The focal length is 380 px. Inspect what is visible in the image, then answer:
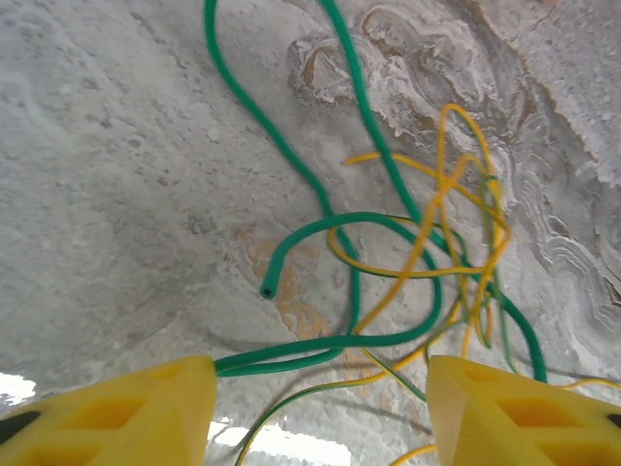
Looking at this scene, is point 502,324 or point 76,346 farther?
point 502,324

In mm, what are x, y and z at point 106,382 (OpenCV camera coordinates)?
(-42, 30, 75)

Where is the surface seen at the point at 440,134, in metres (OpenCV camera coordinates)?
(0.045, -0.036, 0.136)

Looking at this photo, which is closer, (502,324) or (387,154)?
(387,154)

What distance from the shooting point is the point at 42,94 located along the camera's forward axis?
9.3cm

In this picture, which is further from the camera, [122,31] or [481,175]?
[481,175]

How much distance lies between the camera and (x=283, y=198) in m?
0.117

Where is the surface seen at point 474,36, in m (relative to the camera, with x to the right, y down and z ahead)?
(0.059, -0.073, 0.139)

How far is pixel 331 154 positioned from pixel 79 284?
3.19 inches

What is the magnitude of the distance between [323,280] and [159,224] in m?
0.053

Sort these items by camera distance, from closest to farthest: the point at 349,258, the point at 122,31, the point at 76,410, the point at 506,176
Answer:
the point at 76,410, the point at 122,31, the point at 349,258, the point at 506,176

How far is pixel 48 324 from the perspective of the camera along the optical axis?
97mm

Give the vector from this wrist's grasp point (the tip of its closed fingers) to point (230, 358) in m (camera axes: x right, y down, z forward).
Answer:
(-0.027, 0.002, 0.020)

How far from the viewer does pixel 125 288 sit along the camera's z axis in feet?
0.339

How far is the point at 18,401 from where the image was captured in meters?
0.096

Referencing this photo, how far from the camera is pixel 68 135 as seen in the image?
0.315 ft

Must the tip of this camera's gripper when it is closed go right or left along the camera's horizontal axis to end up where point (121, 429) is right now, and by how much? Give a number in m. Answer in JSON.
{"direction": "left", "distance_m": 0.032}

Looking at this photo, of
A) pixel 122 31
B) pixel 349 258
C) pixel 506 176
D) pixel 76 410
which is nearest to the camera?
pixel 76 410

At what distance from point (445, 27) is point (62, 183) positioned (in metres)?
0.132

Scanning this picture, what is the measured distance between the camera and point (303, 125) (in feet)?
0.387

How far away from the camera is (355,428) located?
13.3cm

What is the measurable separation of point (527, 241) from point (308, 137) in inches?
4.03

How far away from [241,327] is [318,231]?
0.038 meters

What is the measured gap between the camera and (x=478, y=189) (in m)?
0.145

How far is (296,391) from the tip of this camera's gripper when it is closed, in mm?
36

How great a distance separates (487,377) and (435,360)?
0.039 feet

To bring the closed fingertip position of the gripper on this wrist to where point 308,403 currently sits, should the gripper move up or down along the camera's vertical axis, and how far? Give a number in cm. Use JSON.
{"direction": "down", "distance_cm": 2.1}
